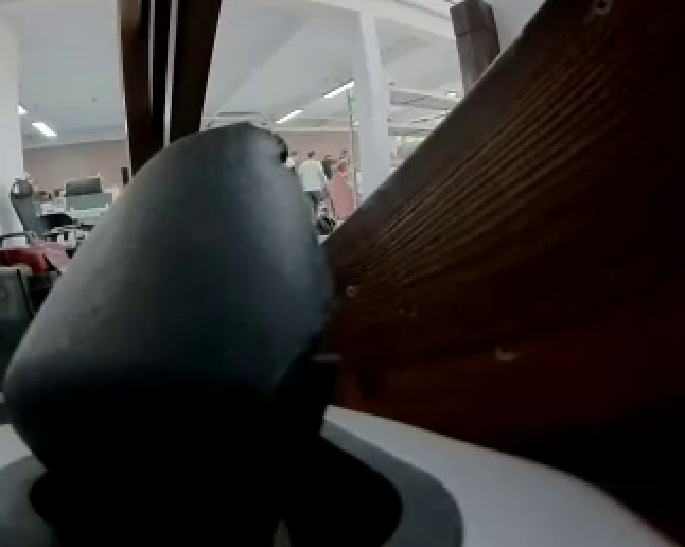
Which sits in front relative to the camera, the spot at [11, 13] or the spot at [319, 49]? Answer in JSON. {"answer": "spot at [11, 13]"}
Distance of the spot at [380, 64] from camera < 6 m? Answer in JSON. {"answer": true}
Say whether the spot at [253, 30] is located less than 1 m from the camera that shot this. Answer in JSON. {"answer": false}
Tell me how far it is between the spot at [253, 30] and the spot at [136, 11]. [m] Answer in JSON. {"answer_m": 3.46}
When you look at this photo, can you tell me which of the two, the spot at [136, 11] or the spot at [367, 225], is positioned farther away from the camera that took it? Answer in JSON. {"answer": "spot at [136, 11]"}
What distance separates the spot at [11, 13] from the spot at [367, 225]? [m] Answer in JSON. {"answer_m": 3.79}
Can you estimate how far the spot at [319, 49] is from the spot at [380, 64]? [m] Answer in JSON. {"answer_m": 1.10}
